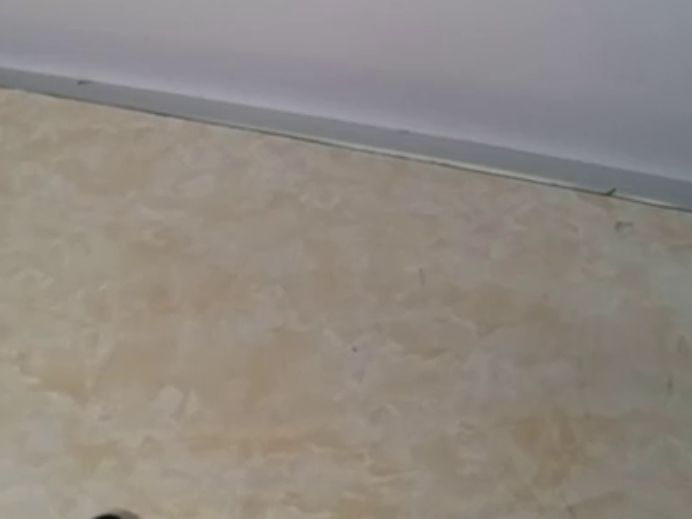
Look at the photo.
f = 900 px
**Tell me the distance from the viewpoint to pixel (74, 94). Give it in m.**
0.625 m

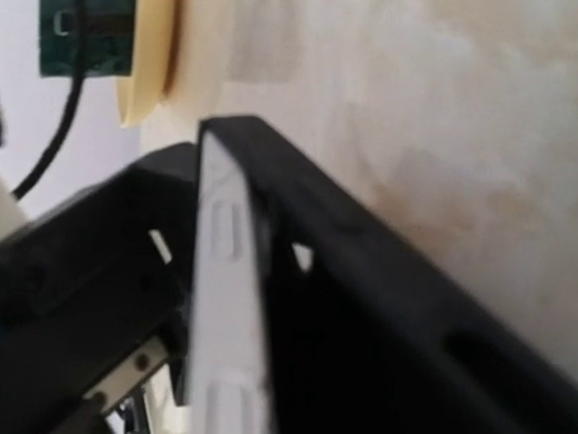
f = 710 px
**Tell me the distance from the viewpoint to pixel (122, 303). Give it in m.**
0.205 m

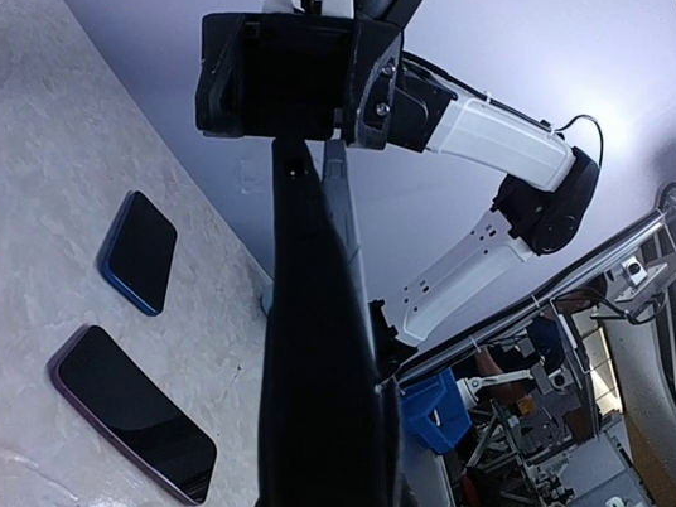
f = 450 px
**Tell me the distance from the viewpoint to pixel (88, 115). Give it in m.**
0.439 m

